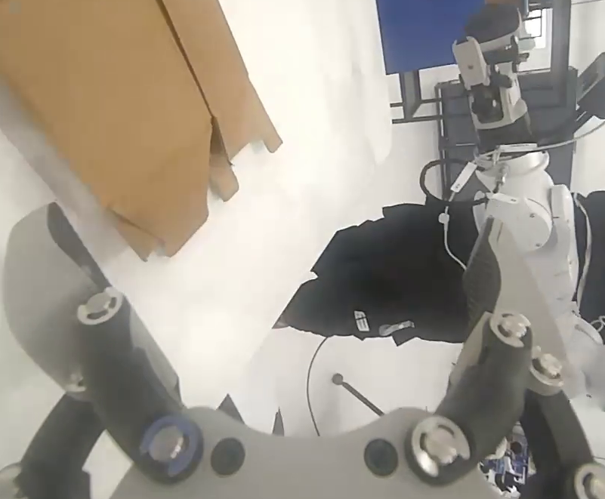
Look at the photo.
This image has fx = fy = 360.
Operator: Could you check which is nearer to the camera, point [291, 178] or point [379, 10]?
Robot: Between point [291, 178] and point [379, 10], the one more in the foreground is point [291, 178].
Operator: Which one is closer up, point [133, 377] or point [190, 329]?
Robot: Checking point [133, 377] against point [190, 329], the one with less depth is point [133, 377].
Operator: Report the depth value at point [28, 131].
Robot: The range from the camera to point [28, 131] is 14.3 centimetres.
